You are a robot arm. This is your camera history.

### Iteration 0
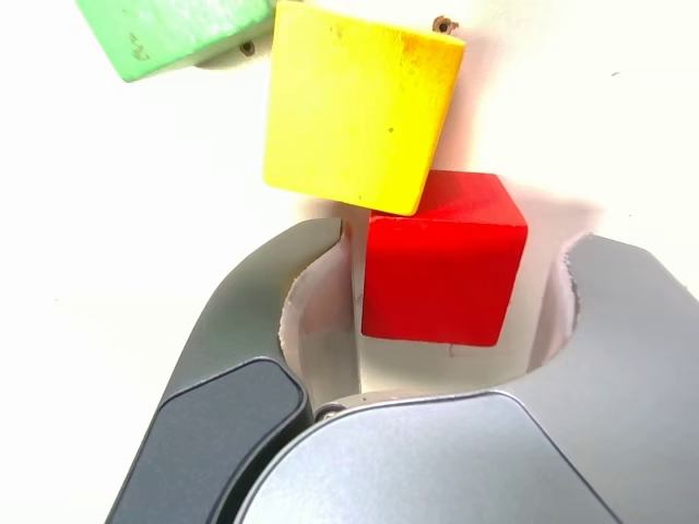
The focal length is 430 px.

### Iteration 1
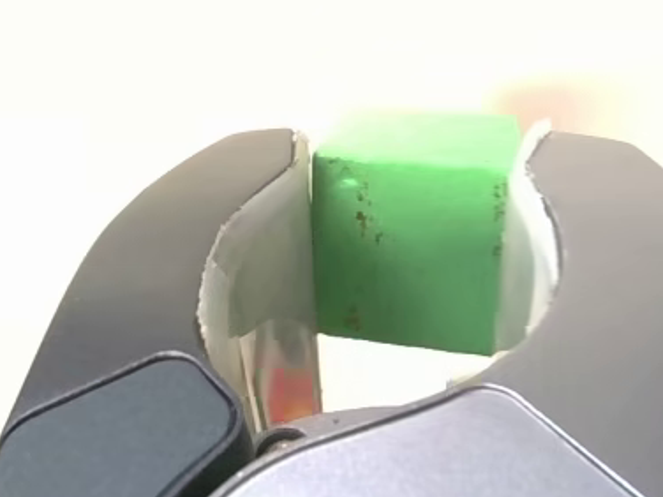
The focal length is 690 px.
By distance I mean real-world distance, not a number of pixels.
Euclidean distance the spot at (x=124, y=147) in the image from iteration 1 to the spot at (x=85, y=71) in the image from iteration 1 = 3.9 centimetres.
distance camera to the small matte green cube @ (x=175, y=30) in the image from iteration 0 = 9.6 centimetres.
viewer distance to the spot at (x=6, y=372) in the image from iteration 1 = 39.0 centimetres.
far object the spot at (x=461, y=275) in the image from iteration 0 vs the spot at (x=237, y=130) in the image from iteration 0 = The spot at (x=237, y=130) in the image from iteration 0.
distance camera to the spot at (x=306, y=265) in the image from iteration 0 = 9.4 centimetres.
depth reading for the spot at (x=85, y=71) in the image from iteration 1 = 31.1 centimetres.
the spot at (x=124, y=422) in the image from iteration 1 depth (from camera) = 6.9 centimetres.
